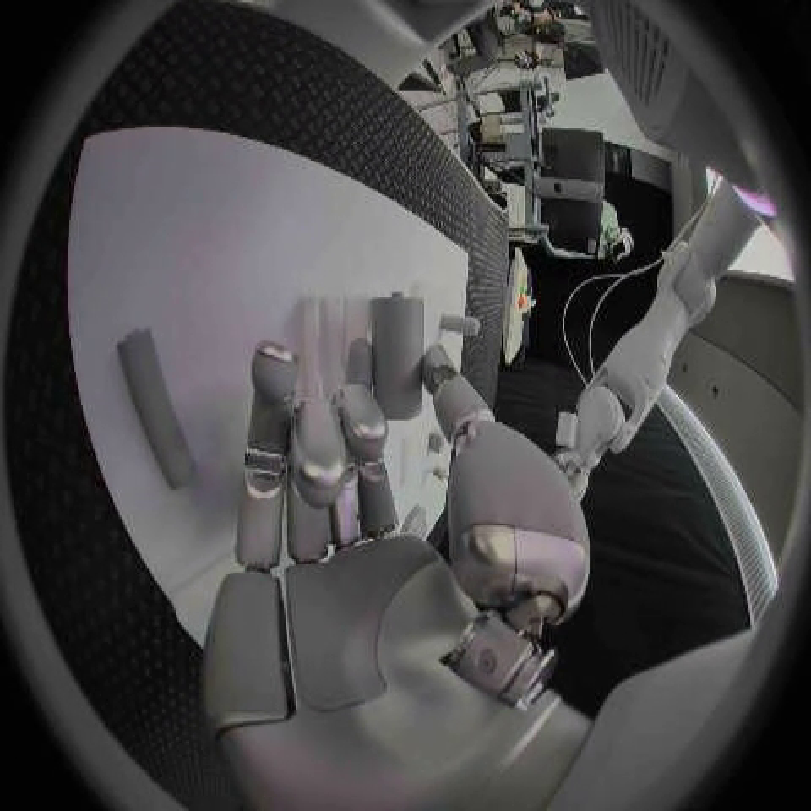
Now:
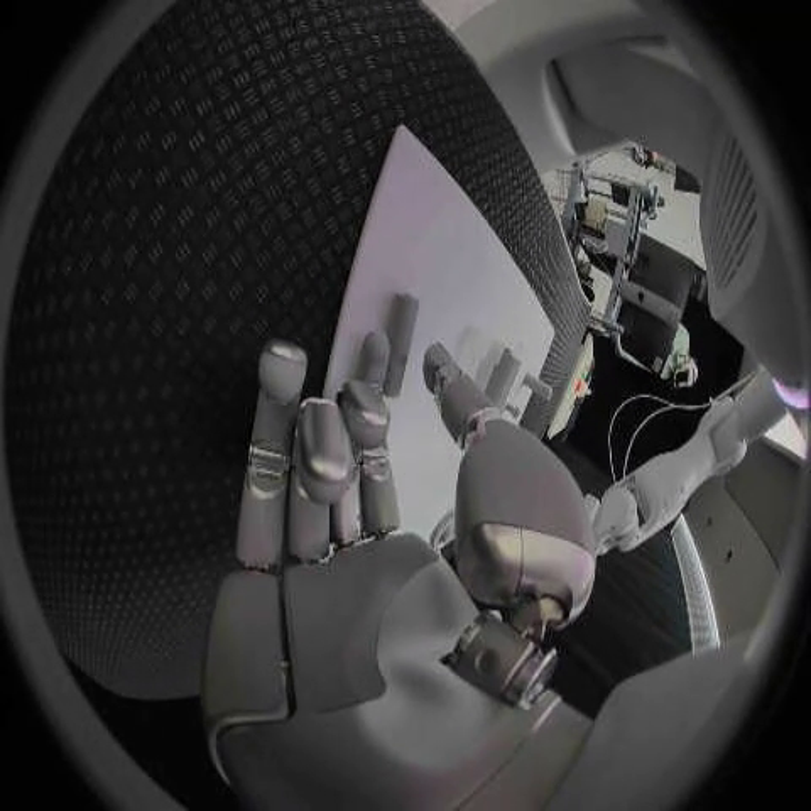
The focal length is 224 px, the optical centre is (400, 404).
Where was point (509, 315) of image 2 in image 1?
[381, 256]
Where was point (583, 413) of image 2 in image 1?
[533, 325]
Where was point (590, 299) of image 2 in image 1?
[504, 208]
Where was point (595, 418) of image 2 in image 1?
[547, 323]
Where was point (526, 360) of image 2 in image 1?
[438, 302]
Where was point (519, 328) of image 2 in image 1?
[408, 267]
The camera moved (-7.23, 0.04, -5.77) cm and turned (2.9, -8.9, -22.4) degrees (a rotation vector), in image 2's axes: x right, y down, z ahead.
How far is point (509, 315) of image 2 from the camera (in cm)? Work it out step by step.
Match in image 1: (381, 256)
Lens distortion: too large to triangulate
Depth ≈ 21.5 cm
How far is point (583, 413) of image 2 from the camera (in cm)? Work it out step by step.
Match in image 1: (533, 325)
Lens distortion: too large to triangulate
Depth ≈ 202.7 cm
